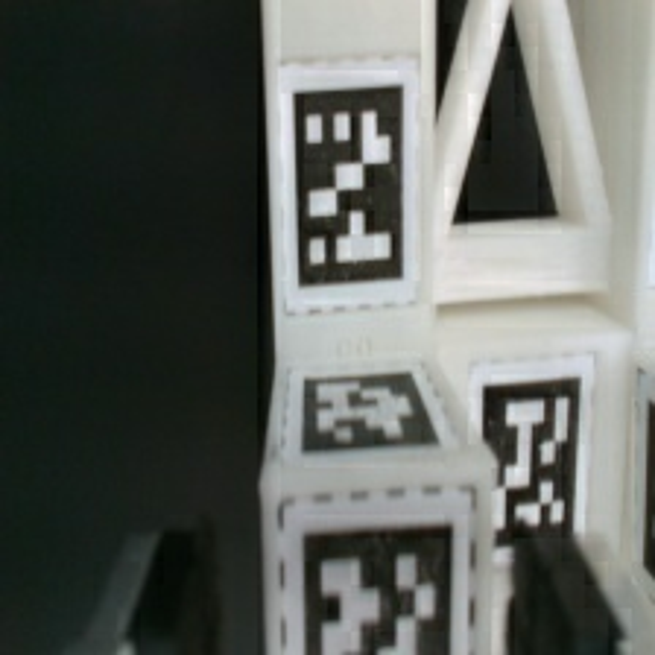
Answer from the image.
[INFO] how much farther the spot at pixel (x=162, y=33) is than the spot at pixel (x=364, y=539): 0.101 metres
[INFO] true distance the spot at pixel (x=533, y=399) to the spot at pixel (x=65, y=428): 0.169 metres
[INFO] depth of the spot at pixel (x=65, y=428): 0.180 metres
